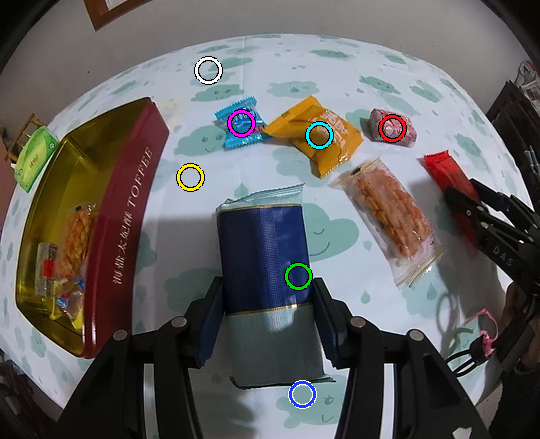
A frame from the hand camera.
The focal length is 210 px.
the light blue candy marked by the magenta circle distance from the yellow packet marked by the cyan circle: 0.068 m
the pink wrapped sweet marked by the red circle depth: 0.157 m
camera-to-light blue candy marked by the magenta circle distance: 0.164 m
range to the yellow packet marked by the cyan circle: 0.150 m
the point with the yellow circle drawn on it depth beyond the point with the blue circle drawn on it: 0.064 m
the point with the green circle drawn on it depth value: 0.108 m
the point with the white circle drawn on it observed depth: 0.249 m
